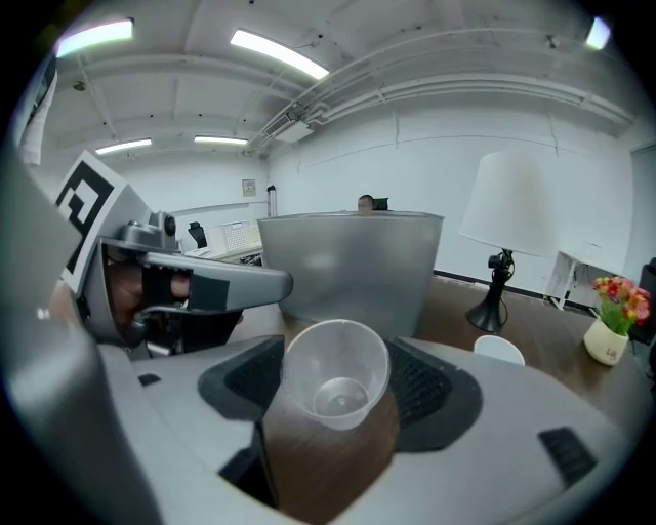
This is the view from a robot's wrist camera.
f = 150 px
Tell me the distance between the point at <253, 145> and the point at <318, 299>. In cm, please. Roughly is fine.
I get 523 centimeters.
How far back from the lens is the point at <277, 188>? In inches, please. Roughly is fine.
Roughly 172 inches from the viewpoint.
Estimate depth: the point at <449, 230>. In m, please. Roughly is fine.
About 1.94 meters from the camera.
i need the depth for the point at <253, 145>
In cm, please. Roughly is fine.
Somewhere near 345 centimeters.
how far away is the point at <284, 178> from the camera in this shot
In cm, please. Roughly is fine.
Estimated at 404 centimeters.
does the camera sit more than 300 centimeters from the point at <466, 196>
No.
